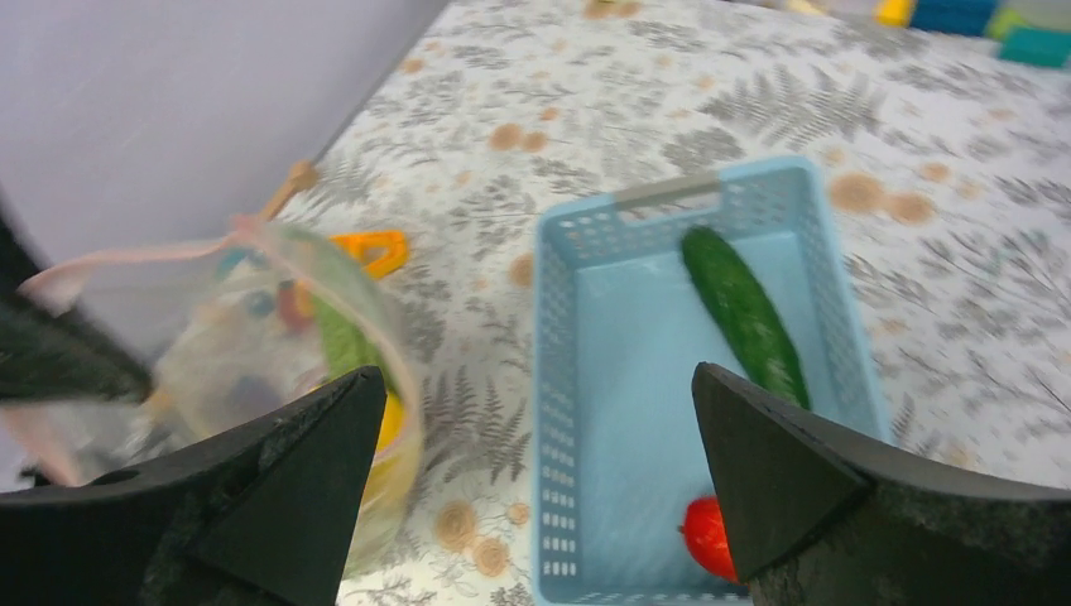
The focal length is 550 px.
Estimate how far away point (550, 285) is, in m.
0.435
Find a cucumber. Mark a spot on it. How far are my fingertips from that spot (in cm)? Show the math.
Where the fingertips would meet: pixel (537, 376), depth ≈ 14.9 cm
Cucumber: pixel (738, 303), depth ≈ 39.7 cm
Ahead = object depth - fingertip depth = 39.7 - 14.9 = 24.8 cm
Right of the fingertips ≈ 14.5 cm
Down from the fingertips ≈ -2.2 cm
Straight-line distance = √(ahead² + right² + down²) = √(24.8² + 14.5² + (-2.2)²) = 28.8 cm
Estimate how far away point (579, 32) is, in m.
0.648
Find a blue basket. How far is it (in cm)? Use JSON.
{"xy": [627, 331], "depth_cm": 46.6}
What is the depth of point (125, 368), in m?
0.238
